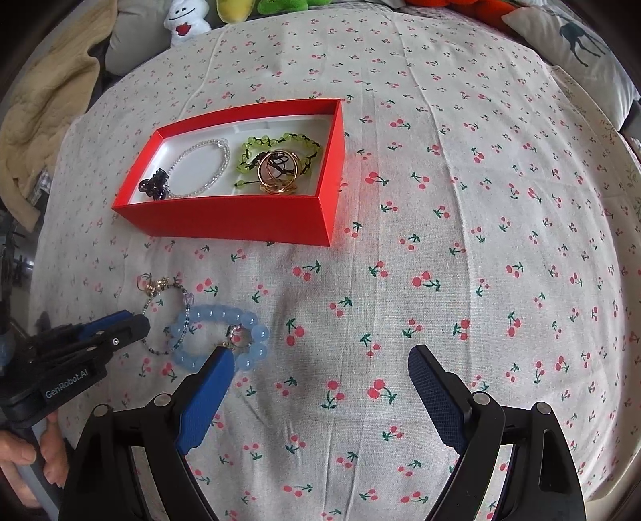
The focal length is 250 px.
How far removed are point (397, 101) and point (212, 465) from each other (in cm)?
35.0

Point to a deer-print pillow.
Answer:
(577, 43)

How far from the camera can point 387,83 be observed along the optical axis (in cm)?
20.5

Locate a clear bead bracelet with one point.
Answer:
(200, 168)

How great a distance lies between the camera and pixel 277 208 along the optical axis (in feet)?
0.408

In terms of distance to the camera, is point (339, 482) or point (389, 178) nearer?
point (339, 482)

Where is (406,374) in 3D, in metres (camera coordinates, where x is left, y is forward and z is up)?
(-0.051, 0.136, -0.056)

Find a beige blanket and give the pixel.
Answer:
[43,108]

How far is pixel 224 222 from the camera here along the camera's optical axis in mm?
148

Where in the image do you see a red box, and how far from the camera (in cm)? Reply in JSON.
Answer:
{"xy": [224, 218], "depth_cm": 14.3}

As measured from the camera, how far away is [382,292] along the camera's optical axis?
151 millimetres

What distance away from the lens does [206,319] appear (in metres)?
0.162

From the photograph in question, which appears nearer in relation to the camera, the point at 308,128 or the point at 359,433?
the point at 359,433

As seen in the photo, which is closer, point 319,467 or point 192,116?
point 319,467

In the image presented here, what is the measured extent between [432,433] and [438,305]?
0.270 feet

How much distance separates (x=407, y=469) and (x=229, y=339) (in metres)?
0.144

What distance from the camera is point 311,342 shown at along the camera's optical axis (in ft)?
0.490

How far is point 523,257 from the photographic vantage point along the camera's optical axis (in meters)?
0.144

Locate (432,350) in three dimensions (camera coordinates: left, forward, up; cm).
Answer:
(-6.9, 14.0, -4.3)

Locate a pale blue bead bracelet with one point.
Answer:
(224, 336)

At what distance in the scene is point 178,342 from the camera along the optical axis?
0.522 feet

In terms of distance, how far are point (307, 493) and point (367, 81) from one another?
0.378 meters

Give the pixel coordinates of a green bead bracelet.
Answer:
(308, 142)
